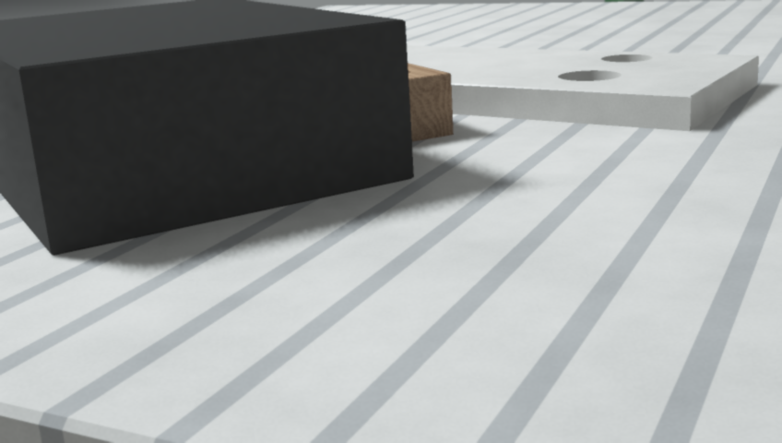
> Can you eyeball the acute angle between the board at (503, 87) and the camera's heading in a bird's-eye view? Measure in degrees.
55 degrees.
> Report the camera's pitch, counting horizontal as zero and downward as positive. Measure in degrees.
18 degrees.
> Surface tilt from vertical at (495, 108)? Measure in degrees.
0 degrees.
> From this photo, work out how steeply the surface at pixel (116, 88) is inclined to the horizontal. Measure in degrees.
90 degrees.
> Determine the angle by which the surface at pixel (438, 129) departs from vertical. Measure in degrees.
0 degrees.
